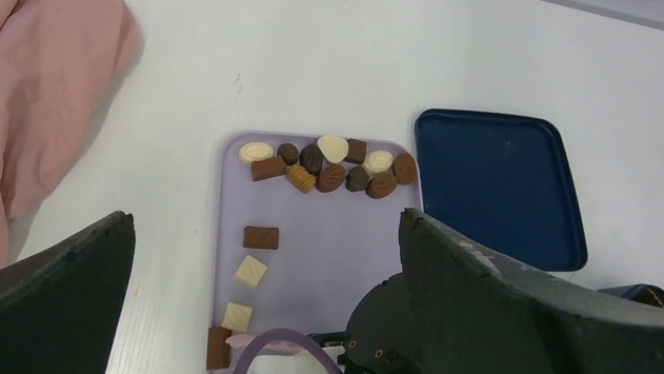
- The lilac tray located at (337, 256): how far in front of the fingers, along the direction the hand points?
- 14.2 cm
- The brown bar located at (259, 237): how far in front of the fingers, along the direction the hand points?
- 15.1 cm
- Is it a move to the right to line the TCP up with the lilac tray located at (337, 256)? Answer yes or no.
- Yes
- Need the left-right offset of the brown bar located at (259, 237) wrt the fingertips.
- Left: 0.9 cm
